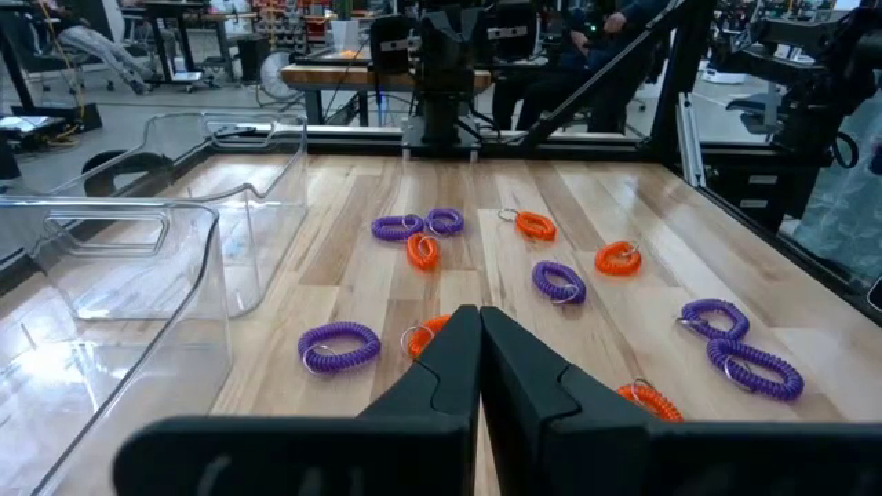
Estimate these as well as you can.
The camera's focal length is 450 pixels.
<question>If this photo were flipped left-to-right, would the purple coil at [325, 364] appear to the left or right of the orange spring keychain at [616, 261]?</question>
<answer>right</answer>
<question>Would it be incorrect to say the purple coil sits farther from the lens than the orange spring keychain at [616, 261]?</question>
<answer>yes</answer>
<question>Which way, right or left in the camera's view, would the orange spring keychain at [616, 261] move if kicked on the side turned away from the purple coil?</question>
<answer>left</answer>
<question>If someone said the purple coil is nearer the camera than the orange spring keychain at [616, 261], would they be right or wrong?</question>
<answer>right</answer>
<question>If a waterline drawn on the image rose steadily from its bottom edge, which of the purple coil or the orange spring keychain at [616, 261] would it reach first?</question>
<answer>the purple coil</answer>
